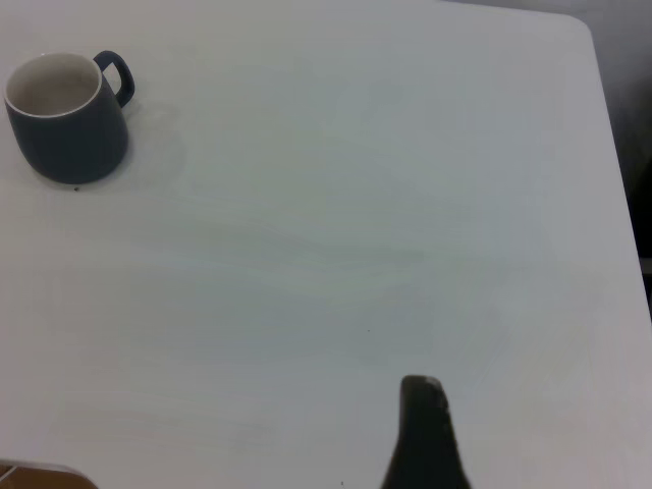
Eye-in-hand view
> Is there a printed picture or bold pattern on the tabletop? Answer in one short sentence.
No, the tabletop is plain, with only a few tiny dark specks.
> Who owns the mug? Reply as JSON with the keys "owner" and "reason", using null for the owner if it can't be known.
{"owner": null, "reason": "The photo doesn't show who the mug belongs to."}
> Depth-wise, point (492,436) or point (258,123): which comes first?
Point (492,436).
> Which would the camera see as farther away: point (111,77) or point (142,367)?
Point (111,77).
> From this vantage point, how far off is the grey cup at (65,128), in centimetres? Roughly is fine.
~52 centimeters.
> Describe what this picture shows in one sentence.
A dark blue-grey mug with a pale inside sits at the upper left of a mostly empty white table, with part of a brown object in the lower left corner and a dark gripper finger at the bottom edge.
> Point (362,406) closer than point (103,209)?
Yes.
